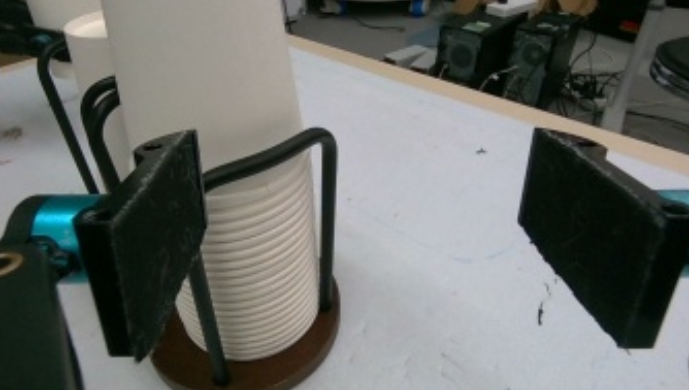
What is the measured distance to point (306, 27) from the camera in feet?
9.29

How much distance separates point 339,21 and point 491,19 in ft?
4.86

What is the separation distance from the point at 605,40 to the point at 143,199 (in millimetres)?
2879

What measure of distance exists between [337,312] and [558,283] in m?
0.14

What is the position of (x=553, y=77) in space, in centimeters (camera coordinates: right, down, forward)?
(80.5, -45.4, 173.8)

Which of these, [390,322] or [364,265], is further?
[364,265]

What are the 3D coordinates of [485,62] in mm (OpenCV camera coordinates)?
(519, -487, 1655)

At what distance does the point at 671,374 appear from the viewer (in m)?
0.23

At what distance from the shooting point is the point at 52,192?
345 mm

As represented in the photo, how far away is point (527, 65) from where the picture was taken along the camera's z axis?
1677 millimetres

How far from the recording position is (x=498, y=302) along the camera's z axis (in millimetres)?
265

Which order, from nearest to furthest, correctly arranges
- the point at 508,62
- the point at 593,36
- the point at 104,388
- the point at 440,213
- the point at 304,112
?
the point at 104,388
the point at 440,213
the point at 304,112
the point at 508,62
the point at 593,36

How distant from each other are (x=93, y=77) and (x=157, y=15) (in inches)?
4.63

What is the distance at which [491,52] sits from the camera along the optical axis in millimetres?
1651

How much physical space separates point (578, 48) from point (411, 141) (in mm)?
2377

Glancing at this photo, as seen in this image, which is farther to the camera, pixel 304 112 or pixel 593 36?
pixel 593 36

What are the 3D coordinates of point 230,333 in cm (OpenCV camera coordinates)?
(-5.3, 6.4, 20.8)

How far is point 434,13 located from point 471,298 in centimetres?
313.5

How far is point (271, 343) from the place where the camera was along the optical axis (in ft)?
0.72

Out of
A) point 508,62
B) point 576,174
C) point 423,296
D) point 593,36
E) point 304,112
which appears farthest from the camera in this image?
point 593,36

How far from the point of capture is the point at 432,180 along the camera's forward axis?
35.9 cm

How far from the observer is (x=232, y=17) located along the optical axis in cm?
13.7

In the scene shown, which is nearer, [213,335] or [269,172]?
[269,172]
